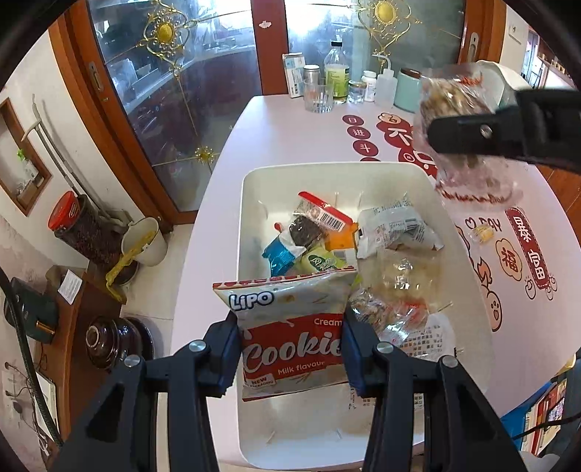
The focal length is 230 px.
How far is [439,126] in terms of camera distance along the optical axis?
79 mm

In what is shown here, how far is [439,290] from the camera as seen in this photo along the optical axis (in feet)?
0.757

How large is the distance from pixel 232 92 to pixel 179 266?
2.888 ft

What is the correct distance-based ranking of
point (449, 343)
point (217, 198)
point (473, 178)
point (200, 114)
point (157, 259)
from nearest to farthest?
point (473, 178) < point (449, 343) < point (217, 198) < point (200, 114) < point (157, 259)

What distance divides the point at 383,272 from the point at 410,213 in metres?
0.079

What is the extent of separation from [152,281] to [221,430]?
43.41 inches

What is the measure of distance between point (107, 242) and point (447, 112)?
1.292 meters

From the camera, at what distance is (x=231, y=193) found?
1.205 feet

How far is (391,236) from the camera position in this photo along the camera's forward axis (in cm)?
24.3

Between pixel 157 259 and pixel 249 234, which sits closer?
pixel 249 234

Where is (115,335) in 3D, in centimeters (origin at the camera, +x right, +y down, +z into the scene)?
(-68.7, 38.0, 62.5)

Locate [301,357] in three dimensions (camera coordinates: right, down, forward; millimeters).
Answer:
(5, 57, 96)

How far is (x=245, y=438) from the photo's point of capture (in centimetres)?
11.6

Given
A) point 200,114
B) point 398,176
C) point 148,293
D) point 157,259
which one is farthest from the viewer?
point 157,259

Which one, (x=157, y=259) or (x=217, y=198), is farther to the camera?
(x=157, y=259)

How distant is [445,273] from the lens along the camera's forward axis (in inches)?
8.72

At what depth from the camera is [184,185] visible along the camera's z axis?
1.028 meters

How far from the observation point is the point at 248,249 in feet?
0.752

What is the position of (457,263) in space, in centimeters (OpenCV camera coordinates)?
(18.4, 2.7, 19.8)

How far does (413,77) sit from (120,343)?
53.20 inches

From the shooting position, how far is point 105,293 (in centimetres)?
81.6

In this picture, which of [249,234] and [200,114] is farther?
[200,114]

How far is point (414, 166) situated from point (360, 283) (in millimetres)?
175
